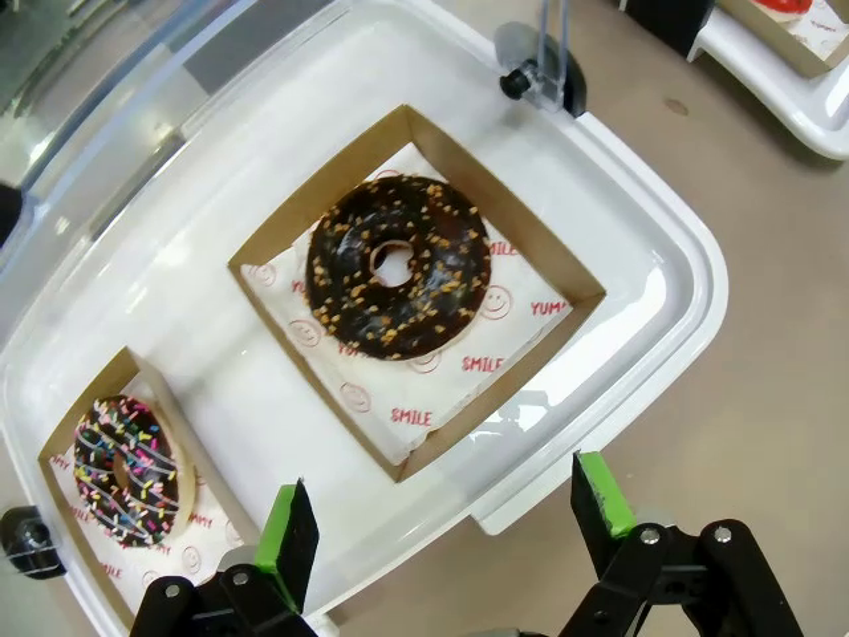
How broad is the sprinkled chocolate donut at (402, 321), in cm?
Around 8.8 centimetres across.
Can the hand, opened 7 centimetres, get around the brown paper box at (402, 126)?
no
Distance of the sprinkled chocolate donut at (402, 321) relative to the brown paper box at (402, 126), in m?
Just about 0.107 metres.
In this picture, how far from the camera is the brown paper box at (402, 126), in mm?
Roughly 240 millimetres.
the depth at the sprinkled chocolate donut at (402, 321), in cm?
21.1 centimetres or so.
